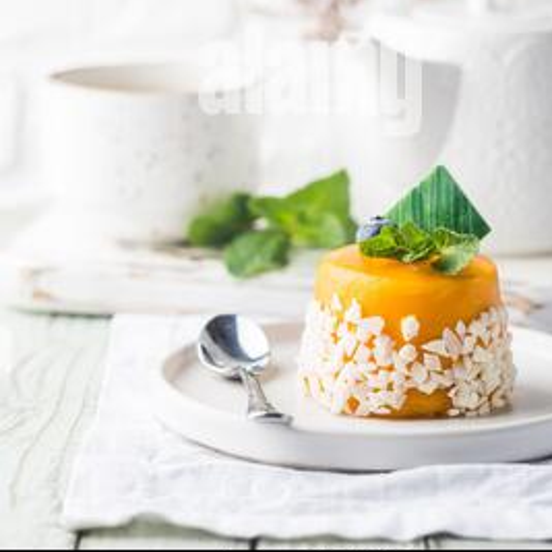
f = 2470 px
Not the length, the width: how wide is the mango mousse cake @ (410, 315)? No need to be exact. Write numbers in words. Seven centimetres
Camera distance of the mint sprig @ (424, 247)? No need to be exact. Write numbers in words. Eighty-seven centimetres
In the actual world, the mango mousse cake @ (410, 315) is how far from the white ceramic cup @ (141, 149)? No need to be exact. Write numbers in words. Twenty-five centimetres
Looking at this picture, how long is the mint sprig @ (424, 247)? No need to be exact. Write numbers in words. Four centimetres
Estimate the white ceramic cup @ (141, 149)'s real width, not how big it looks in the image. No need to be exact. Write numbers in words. Nine centimetres
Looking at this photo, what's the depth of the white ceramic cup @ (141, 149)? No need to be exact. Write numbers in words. One hundred eight centimetres
